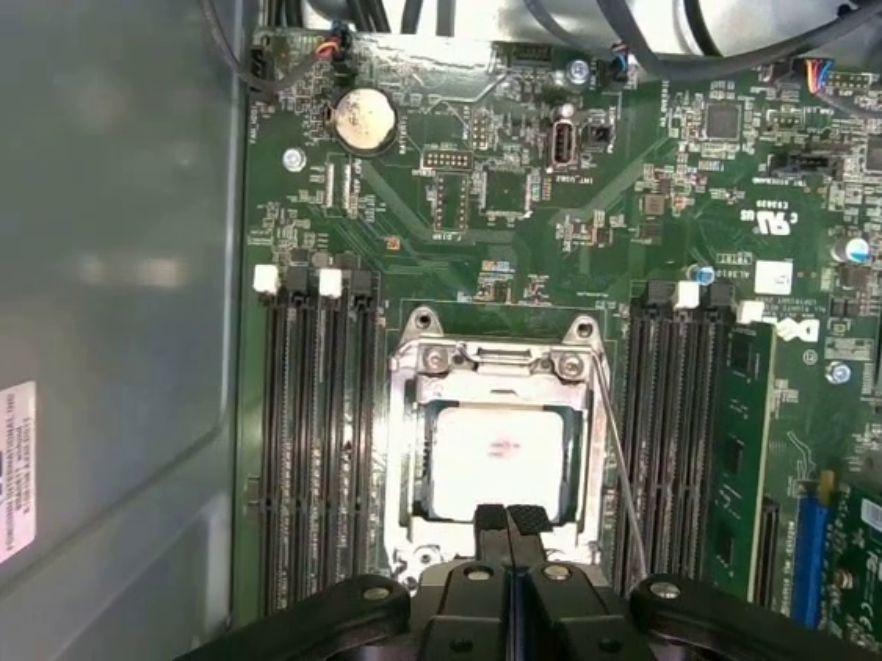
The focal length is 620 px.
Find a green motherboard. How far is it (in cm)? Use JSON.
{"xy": [520, 202], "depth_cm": 21.6}
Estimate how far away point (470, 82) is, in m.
0.213
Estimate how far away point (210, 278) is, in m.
0.195
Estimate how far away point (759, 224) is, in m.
0.219
